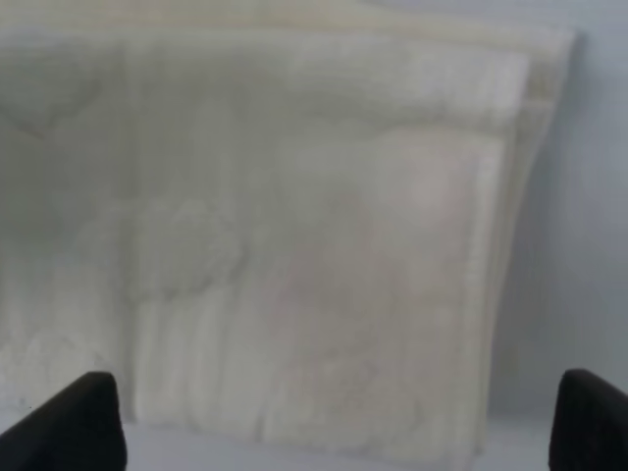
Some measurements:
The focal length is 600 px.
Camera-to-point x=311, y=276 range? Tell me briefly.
The distance between the lens and point x=311, y=276 is 18.4 centimetres.

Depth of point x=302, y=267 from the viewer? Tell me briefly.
From the lens, point x=302, y=267 is about 18.4 centimetres away.

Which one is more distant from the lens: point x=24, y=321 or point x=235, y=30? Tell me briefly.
Ranking point x=24, y=321 and point x=235, y=30 by depth, the farther comes out as point x=24, y=321.

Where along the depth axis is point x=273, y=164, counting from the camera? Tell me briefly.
From the lens, point x=273, y=164 is about 17.7 centimetres away.

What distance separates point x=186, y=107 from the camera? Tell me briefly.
Point x=186, y=107 lies at roughly 17.7 centimetres from the camera.

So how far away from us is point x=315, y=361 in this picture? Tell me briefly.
The camera is separated from point x=315, y=361 by 18.7 centimetres.

